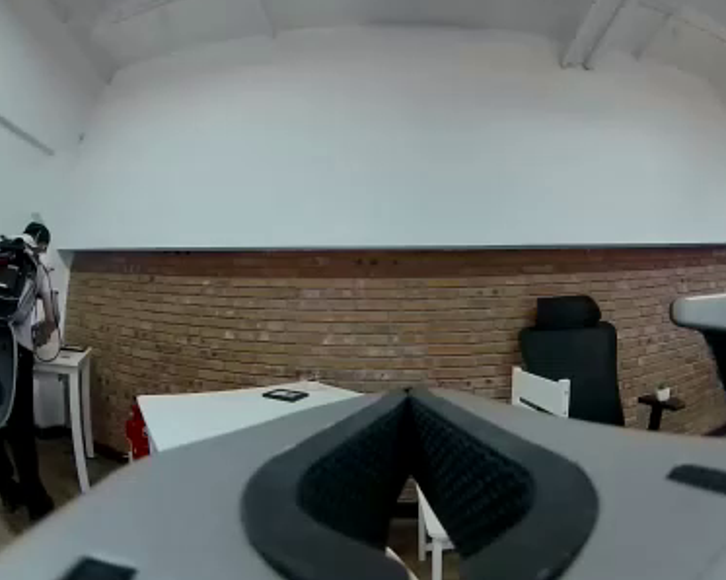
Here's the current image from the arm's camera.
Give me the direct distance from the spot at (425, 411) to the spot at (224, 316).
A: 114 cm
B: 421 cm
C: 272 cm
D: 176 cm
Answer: D
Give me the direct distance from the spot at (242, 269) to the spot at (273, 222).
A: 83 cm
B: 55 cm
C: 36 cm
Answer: C
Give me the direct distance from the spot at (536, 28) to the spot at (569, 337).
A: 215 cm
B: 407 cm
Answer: A
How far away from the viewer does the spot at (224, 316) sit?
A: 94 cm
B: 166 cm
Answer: B
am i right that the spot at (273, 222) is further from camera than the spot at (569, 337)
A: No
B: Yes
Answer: B
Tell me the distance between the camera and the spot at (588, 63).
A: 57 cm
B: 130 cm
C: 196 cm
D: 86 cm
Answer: B
